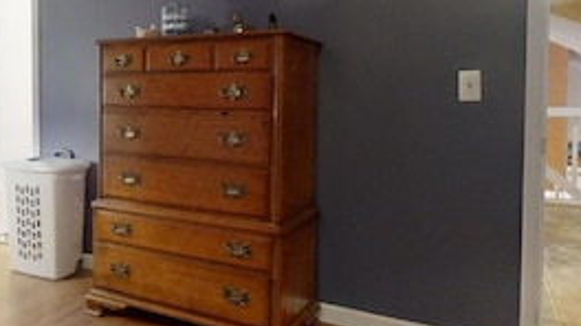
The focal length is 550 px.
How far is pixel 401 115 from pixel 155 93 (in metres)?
1.03

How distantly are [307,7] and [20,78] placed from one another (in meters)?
2.37

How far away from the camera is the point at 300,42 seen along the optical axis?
229cm

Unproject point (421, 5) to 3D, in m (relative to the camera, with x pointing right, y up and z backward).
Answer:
(0.50, 0.64, -2.33)

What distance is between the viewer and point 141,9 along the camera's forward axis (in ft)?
9.23

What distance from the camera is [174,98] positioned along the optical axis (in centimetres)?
227

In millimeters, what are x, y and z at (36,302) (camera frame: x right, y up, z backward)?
(-1247, -682, -2568)

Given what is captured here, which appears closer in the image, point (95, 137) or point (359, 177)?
point (359, 177)

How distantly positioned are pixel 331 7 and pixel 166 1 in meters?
0.88

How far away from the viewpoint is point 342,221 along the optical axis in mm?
2553

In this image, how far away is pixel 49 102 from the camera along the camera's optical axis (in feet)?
10.2

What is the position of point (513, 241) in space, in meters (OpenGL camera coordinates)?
(0.80, -0.28, -2.33)

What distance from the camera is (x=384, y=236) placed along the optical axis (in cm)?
250

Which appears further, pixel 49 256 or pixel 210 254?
pixel 49 256

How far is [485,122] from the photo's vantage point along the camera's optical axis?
2315mm

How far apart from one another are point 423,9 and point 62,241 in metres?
2.15

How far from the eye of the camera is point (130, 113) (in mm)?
2373

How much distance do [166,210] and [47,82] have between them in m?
1.38

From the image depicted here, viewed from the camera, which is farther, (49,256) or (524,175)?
(49,256)

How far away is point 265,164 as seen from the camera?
85.8 inches

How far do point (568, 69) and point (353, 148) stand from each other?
774 centimetres
